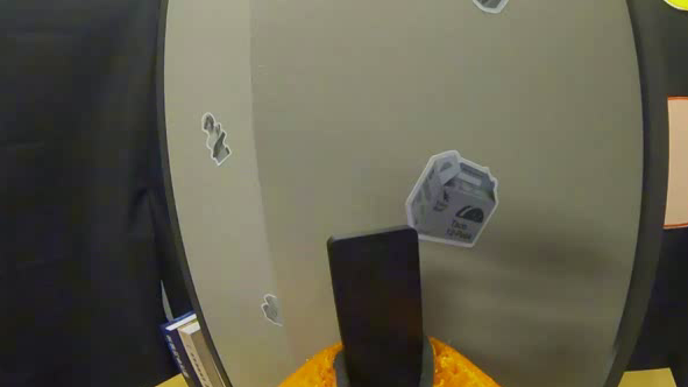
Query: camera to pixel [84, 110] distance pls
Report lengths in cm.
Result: Approx. 94.0 cm
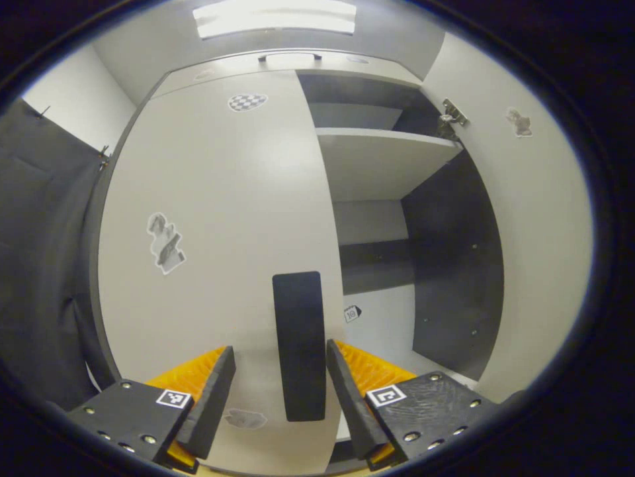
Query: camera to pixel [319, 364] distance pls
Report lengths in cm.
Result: Approx. 13.7 cm
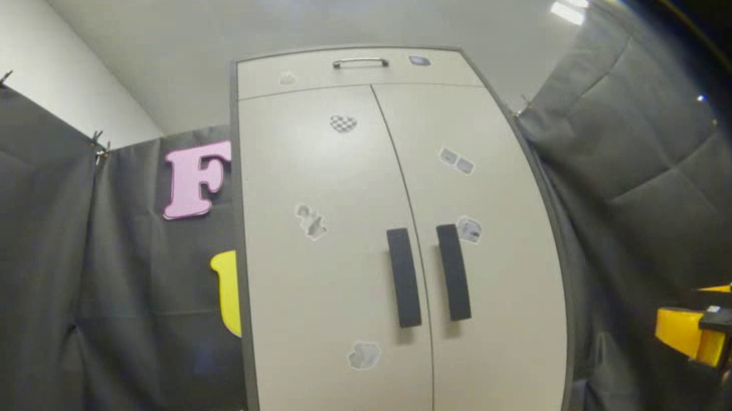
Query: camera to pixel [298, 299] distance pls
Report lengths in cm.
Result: Approx. 44.1 cm
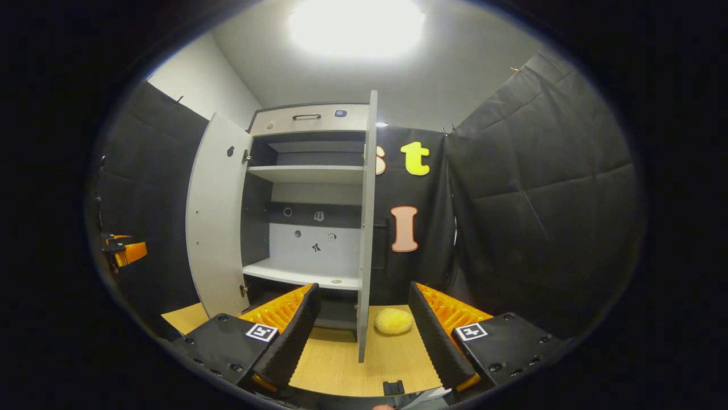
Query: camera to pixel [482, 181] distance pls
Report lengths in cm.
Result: Approx. 75.6 cm
